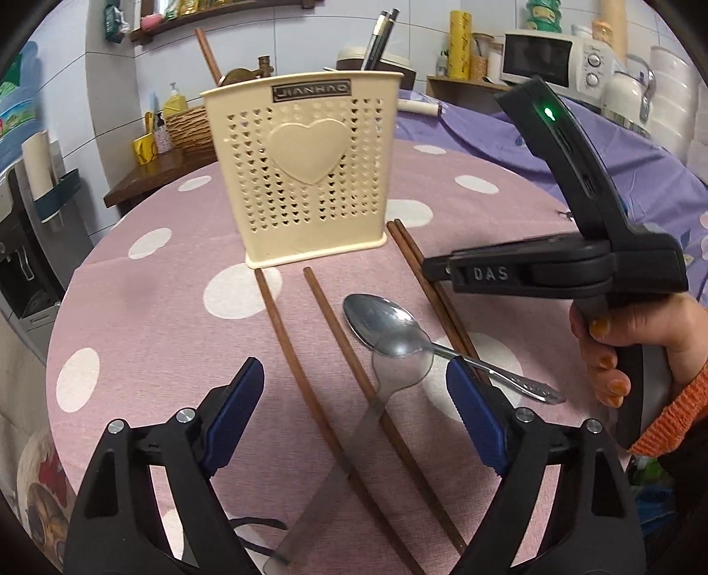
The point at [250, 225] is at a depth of 205 millimeters.
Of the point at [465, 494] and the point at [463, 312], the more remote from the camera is the point at [463, 312].
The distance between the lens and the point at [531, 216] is 311 millimeters.
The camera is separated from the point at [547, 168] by 521 millimeters.
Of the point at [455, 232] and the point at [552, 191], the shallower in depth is the point at [455, 232].
